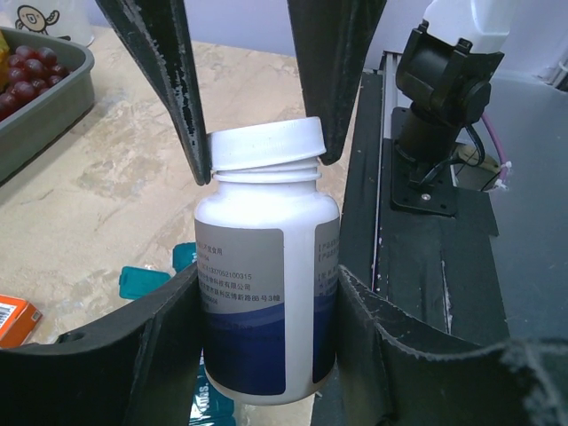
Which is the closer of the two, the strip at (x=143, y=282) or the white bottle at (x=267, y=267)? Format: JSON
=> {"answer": "white bottle"}
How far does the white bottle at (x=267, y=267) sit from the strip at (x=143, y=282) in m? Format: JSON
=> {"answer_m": 0.200}
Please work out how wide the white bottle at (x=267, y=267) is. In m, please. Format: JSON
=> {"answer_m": 0.046}
